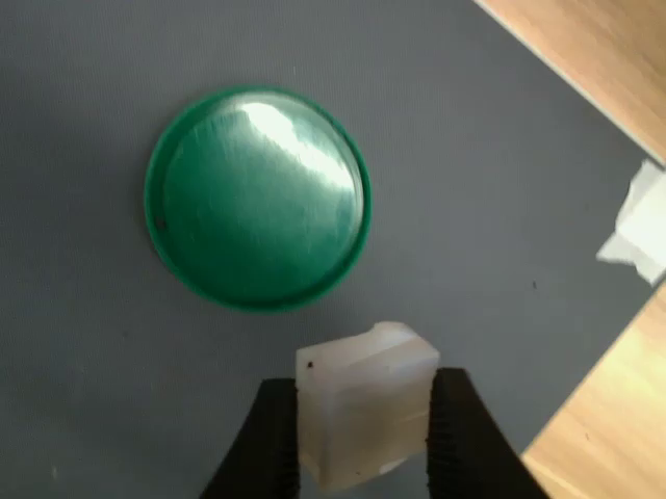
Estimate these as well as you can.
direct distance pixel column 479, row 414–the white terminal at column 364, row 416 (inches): 1.0
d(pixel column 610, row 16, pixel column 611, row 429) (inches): 7.1
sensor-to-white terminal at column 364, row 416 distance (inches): 4.7
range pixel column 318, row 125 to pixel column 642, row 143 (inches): 5.3
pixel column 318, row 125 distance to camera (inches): 9.7
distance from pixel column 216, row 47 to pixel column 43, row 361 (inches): 5.6
